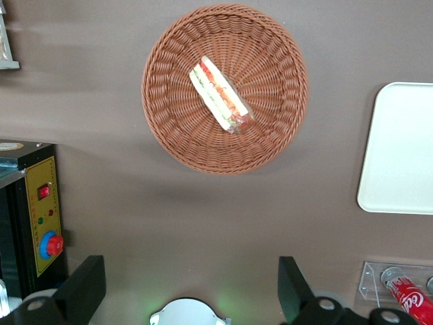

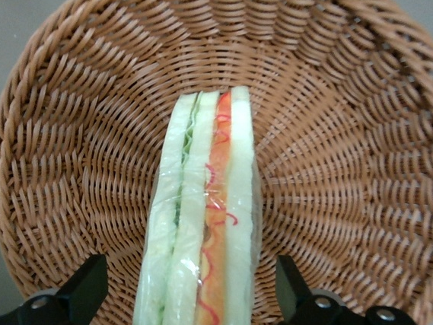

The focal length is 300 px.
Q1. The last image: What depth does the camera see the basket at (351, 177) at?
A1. 20.4 centimeters

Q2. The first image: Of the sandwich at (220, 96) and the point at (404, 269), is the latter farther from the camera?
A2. yes

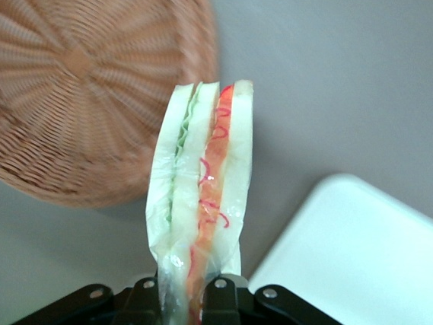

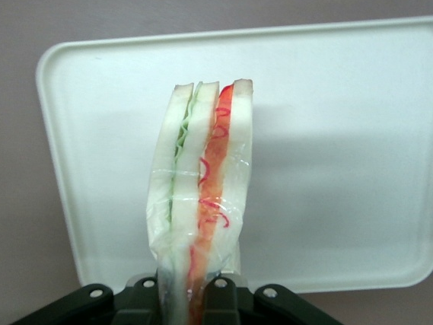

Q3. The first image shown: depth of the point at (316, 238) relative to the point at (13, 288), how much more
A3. 10.9 centimeters

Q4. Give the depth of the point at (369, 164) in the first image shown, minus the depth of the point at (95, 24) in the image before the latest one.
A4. 30.4 centimeters

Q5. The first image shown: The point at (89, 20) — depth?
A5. 54.6 centimeters

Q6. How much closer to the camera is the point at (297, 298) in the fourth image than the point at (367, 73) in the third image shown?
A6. 19.1 centimeters

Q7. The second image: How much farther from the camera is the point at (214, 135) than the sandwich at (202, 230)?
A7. 2.4 centimeters

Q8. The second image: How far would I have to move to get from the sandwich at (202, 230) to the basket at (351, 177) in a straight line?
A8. 12.5 centimeters

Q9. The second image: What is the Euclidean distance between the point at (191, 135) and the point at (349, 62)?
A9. 10.6 centimeters

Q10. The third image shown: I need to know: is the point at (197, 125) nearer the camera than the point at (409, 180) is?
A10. yes

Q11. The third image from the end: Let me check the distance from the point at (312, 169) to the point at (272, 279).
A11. 9.0 centimeters

